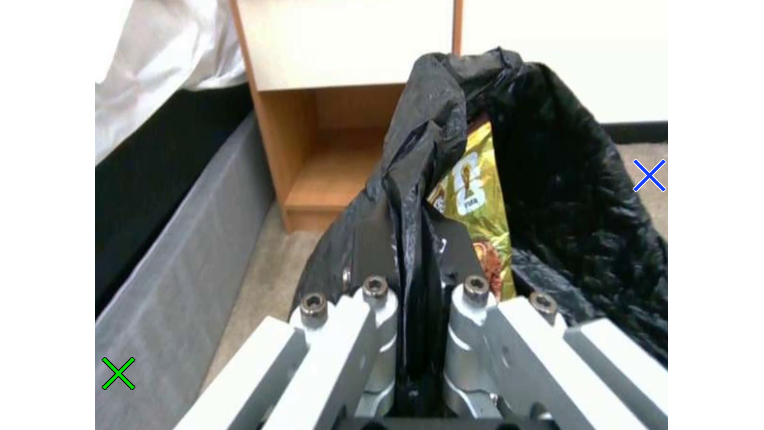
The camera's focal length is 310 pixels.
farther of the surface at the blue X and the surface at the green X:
The surface at the blue X
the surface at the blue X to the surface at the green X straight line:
110 cm
